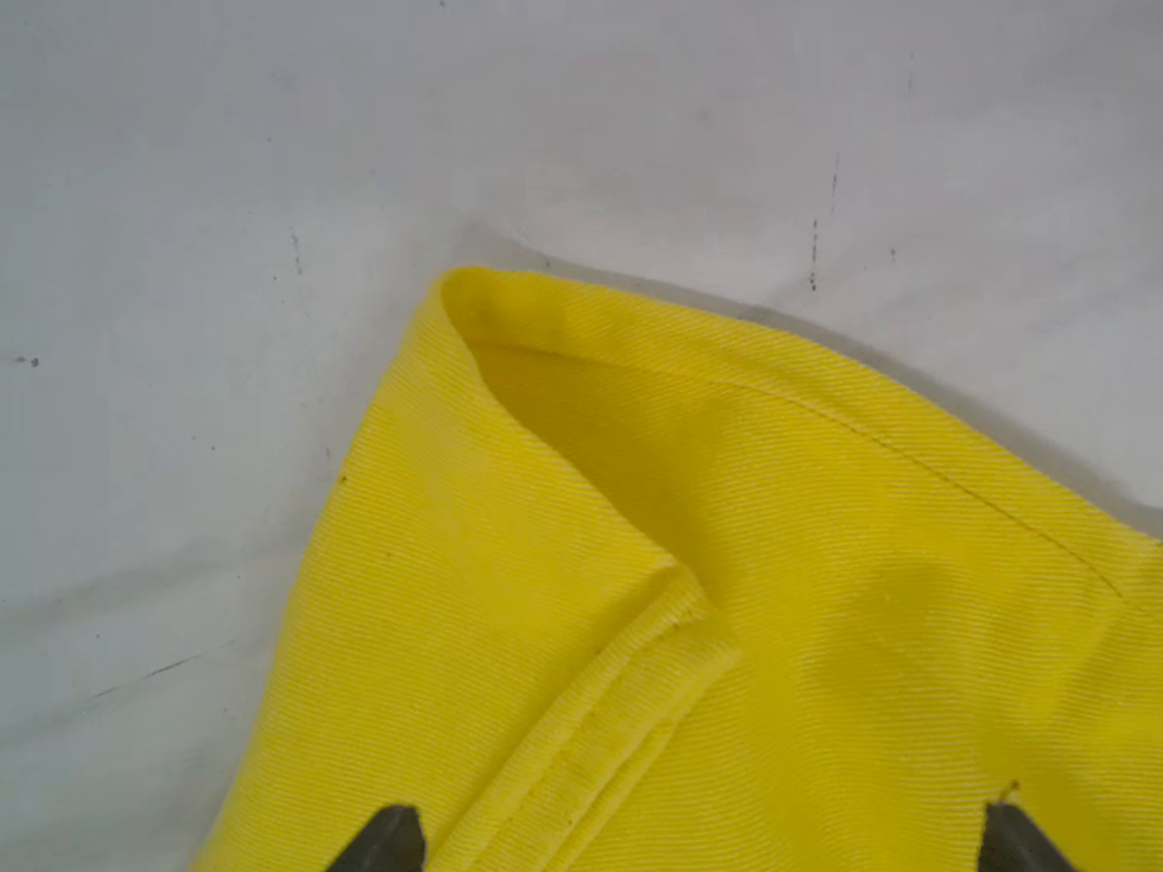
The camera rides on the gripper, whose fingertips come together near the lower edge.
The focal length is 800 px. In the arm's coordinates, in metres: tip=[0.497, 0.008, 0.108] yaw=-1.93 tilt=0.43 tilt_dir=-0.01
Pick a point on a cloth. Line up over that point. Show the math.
Cloth: pixel (700, 620)
Spot straight below the gripper: (714, 597)
Offset right in the picture ≈ -0.004 m
Offset up in the picture ≈ -0.005 m
Picture right, in the arm's axes = (cos(yaw), sin(yaw)) = (cos(-1.93), sin(-1.93)) = (-0.352, -0.936)
Picture up, in the arm's axes = (-sin(yaw), cos(yaw)) = (0.936, -0.352)
Move = offset right * picture right + offset up * picture up = -0.004 * (-0.352, -0.936) + (-0.005) * (0.936, -0.352) = (-0.003, 0.006) m
New position = tip + move = (0.497, 0.008) + (-0.003, 0.006) = (0.494, 0.014) m
Length of the move = sqrt((-0.003)^2 + 0.006^2) = 0.007 m
Lined up before moving (within 0.02 m)? 0.007 < 0.02, so yes
